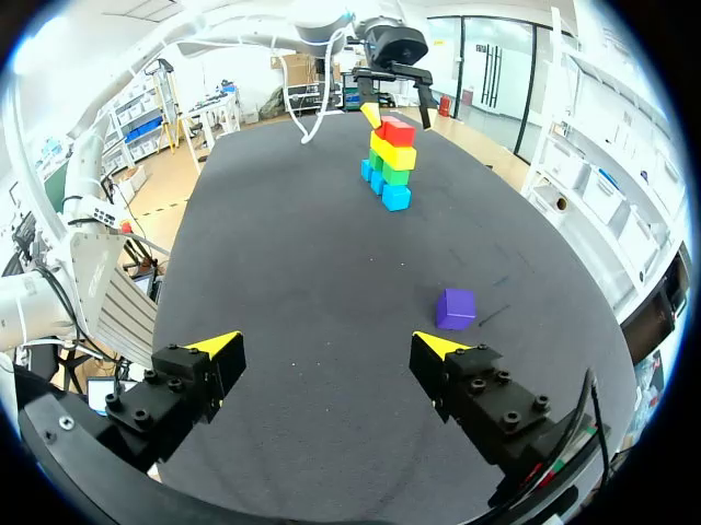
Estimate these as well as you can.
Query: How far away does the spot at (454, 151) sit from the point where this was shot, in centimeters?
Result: 49.5 centimeters.
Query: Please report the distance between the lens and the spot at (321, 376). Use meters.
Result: 0.181 meters.
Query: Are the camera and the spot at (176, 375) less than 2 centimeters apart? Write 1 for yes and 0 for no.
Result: 0
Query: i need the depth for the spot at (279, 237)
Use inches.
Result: 11.8 inches.
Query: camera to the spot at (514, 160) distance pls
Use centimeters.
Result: 219.9 centimeters.
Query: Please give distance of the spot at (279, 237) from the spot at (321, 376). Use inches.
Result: 7.3 inches.
